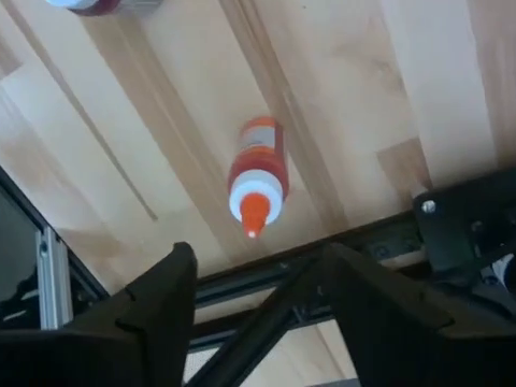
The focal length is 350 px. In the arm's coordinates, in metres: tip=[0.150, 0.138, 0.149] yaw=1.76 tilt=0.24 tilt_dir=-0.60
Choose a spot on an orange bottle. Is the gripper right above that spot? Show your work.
Orange bottle: at (255, 175)
Spot straight below the gripper: (283, 107)
Offset right in the picture ≈ -0.010 m
Offset up in the picture ≈ -0.011 m
Picture right, in the arm's axes = (cos(yaw), sin(yaw)) = (cos(1.76), sin(1.76)) = (-0.188, 0.982)
Picture up, in the arm's axes = (-sin(yaw), cos(yaw)) = (-0.982, -0.188)
Move = offset right × picture right + offset up × picture up = -0.010 × (-0.188, 0.982) + (-0.011) × (-0.982, -0.188) = (0.013, -0.008) m
Target = tip + move = (0.150, 0.138) + (0.013, -0.008) = (0.163, 0.130) m
Distance to move = √(0.013² + (-0.008)²) = 0.015 m
Lined up (within 0.02 m)? 0.015 < 0.02, so yes
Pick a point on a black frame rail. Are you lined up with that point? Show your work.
Black frame rail: at (485, 215)
Spot straight below the gripper: (283, 107)
Offset right in the picture ≈ 0.145 m
Offset up in the picture ≈ -0.062 m
Picture right, in the arm's axes = (cos(yaw), sin(yaw)) = (cos(1.76), sin(1.76)) = (-0.188, 0.982)
Picture up, in the arm's axes = (-sin(yaw), cos(yaw)) = (-0.982, -0.188)
Move = offset right × picture right + offset up × picture up = 0.145 × (-0.188, 0.982) + (-0.062) × (-0.982, -0.188) = (0.034, 0.154) m
Target = tip + move = (0.150, 0.138) + (0.034, 0.154) = (0.184, 0.292) m
Distance to move = √(0.034² + 0.154²) = 0.158 m
Lined up (within 0.02 m)? 0.158 ≥ 0.02, so no
